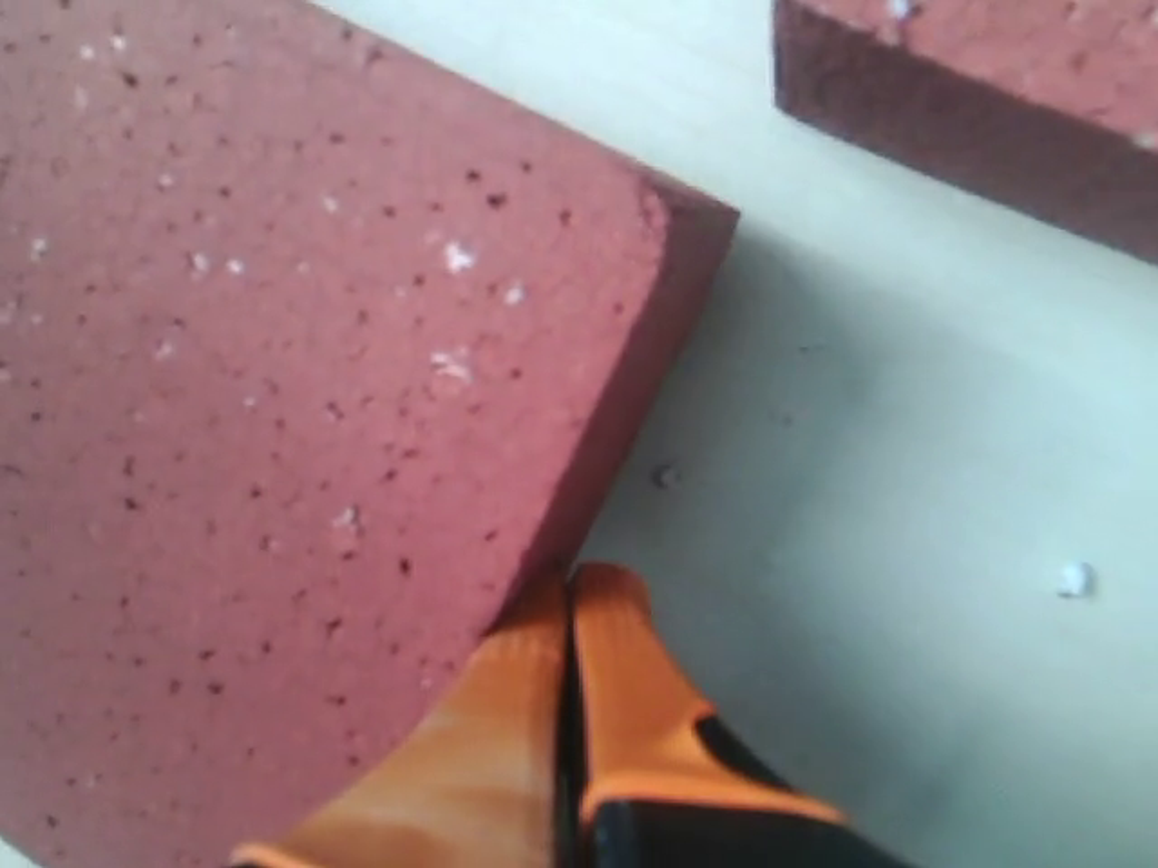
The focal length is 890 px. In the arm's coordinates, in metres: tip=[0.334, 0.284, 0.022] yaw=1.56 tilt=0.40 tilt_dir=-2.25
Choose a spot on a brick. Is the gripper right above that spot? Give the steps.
Brick: pixel (348, 324)
Spot straight below the gripper: (636, 560)
Gap right in the picture ≈ -0.018 m
Gap up in the picture ≈ 0.041 m
Picture right, in the arm's axes = (cos(yaw), sin(yaw)) = (cos(1.56), sin(1.56)) = (0.011, 1.000)
Picture up, in the arm's axes = (-sin(yaw), cos(yaw)) = (-1.000, 0.011)
Move = gap right · picture right + gap up · picture up = -0.018 · (0.011, 1.000) + 0.041 · (-1.000, 0.011) = (-0.041, -0.018) m
Goal = tip + move = (0.334, 0.284) + (-0.041, -0.018) = (0.293, 0.266) m
Length of the move = √((-0.041)² + (-0.018)²) = 0.045 m
Lined up (within 0.02 m)? 0.045 ≥ 0.02, so no
